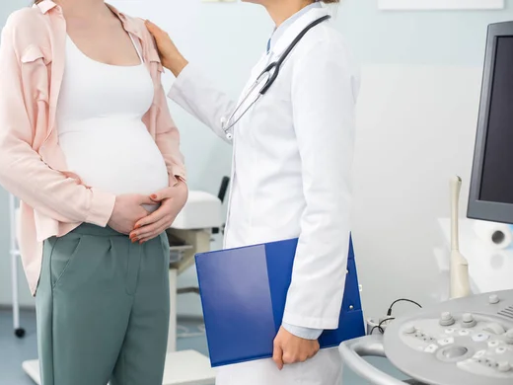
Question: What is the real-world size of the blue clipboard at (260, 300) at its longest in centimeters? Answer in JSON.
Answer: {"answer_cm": 29}

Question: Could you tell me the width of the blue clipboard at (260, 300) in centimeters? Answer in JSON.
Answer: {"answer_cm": 21}

